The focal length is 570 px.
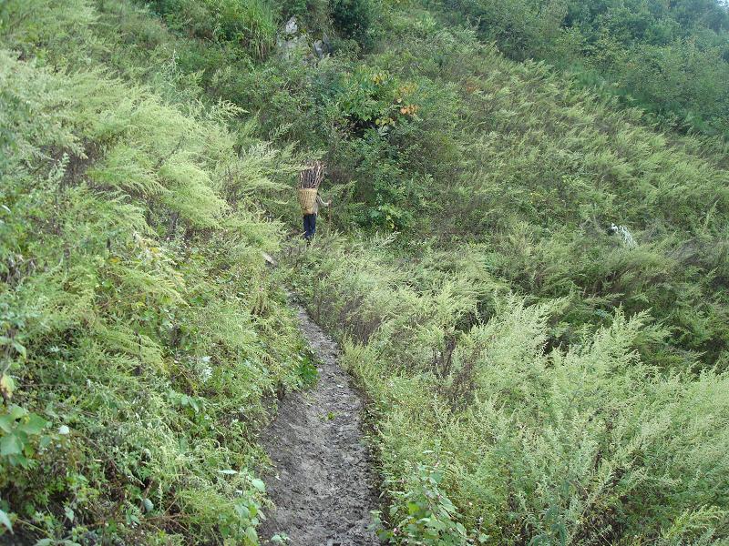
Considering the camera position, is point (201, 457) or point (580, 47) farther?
point (580, 47)

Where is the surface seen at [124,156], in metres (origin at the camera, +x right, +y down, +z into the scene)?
(-1.95, -0.95, 4.65)

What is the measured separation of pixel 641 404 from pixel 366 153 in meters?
9.44

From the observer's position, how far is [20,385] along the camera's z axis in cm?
294

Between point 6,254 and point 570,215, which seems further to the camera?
point 570,215

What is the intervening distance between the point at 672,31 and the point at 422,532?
27.7m

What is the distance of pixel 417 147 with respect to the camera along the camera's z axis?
14578mm

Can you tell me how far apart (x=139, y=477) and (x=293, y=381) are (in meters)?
2.61

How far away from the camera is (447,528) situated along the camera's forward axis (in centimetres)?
384

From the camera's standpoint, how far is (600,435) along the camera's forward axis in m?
4.79

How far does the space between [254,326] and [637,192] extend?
14.7 m

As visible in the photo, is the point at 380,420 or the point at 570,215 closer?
the point at 380,420

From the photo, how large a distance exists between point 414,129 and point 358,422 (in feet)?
32.9

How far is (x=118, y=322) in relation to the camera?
3.71 m

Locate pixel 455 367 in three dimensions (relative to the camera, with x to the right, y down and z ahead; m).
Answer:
(1.05, 1.09, 6.65)

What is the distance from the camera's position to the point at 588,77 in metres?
21.2

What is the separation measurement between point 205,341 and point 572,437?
115 inches

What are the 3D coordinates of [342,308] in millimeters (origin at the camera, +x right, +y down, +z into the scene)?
(-316, 510, 8141)

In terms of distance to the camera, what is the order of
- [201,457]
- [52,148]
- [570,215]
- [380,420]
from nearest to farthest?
[201,457], [52,148], [380,420], [570,215]

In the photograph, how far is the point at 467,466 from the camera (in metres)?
4.88

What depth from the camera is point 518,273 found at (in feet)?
40.3

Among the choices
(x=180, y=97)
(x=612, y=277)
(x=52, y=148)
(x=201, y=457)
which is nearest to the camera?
(x=201, y=457)

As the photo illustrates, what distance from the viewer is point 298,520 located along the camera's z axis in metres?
4.33
